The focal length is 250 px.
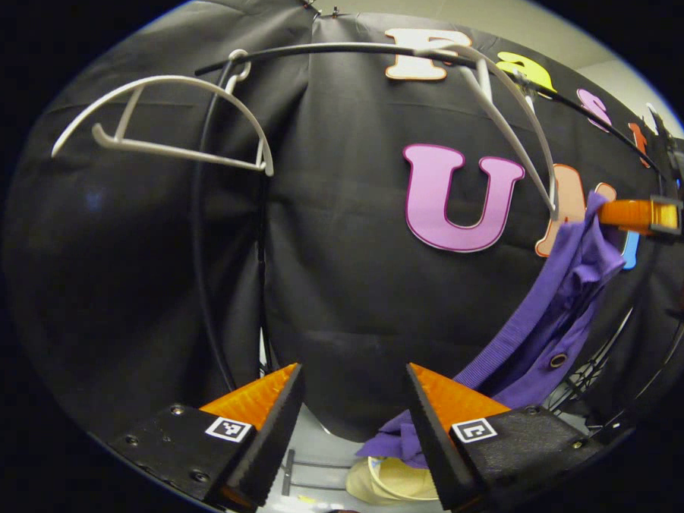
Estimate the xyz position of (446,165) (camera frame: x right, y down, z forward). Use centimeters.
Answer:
(25.0, -25.3, 51.5)

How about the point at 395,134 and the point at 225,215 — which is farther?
the point at 395,134

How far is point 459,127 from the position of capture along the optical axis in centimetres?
48.0

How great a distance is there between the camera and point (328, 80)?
50.1 cm

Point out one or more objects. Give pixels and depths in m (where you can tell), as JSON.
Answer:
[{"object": "rail", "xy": [326, 49]}, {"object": "purple garment", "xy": [554, 315]}, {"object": "black upright post", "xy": [199, 269], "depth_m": 0.337}]

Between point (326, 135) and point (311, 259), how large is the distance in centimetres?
35.9

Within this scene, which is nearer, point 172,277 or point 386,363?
point 172,277

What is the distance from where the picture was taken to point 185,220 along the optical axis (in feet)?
1.119

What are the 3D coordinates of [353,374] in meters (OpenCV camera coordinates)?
(0.029, 0.398, 0.643)

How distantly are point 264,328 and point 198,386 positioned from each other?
11.29 inches

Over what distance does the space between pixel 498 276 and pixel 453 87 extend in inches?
23.60

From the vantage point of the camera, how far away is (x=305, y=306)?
0.606 m

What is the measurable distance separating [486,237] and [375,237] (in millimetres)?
286

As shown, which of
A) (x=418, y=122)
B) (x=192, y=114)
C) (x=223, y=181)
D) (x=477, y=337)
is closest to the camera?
(x=192, y=114)

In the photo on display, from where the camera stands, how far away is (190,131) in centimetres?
28.9

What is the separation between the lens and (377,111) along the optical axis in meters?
0.520

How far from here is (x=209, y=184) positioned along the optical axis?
0.392 meters

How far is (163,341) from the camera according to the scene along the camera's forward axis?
1.079 ft
